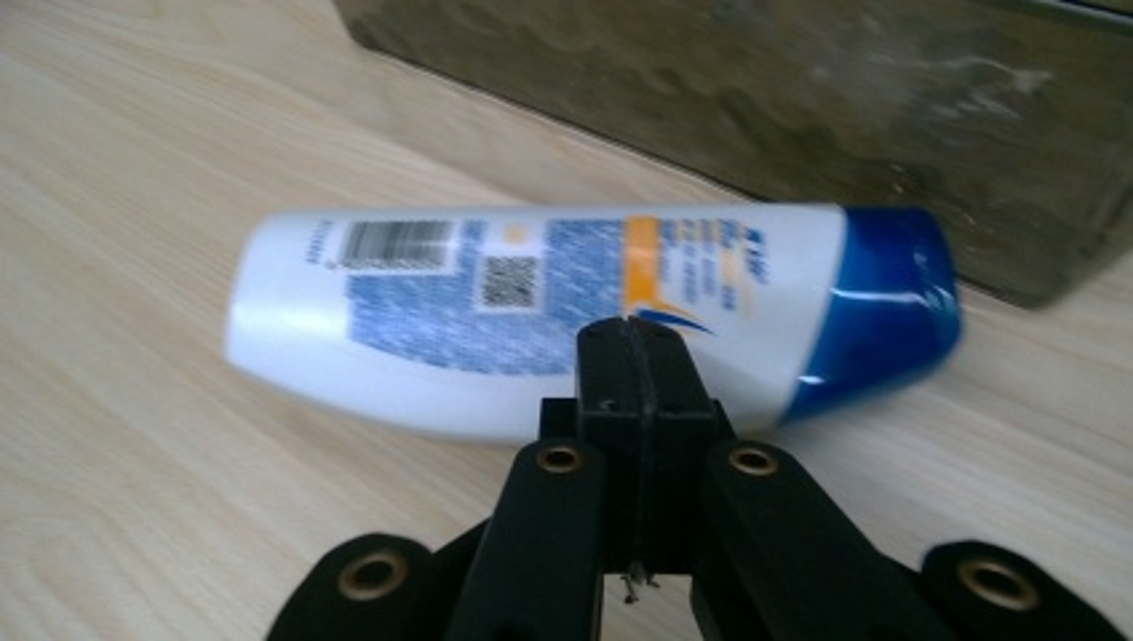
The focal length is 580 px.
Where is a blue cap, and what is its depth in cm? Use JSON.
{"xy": [891, 329], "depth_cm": 12.3}
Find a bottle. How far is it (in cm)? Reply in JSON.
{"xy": [410, 311], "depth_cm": 13.4}
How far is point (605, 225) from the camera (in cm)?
13.8
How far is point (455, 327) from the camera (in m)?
0.132
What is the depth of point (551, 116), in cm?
19.9
